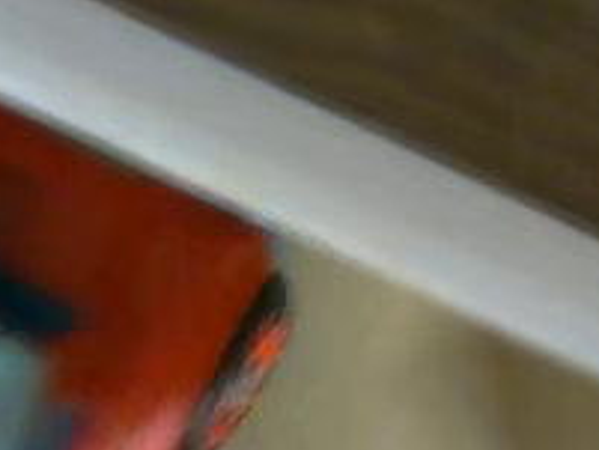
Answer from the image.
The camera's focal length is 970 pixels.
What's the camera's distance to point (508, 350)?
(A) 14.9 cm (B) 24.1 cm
A
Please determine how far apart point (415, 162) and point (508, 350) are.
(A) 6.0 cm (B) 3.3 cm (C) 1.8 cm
B
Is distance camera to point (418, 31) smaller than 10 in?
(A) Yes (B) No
A
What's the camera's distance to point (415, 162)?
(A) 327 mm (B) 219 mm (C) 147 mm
C
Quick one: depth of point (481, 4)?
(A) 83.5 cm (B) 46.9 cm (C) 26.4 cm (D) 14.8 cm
D
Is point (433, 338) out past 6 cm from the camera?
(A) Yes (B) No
A
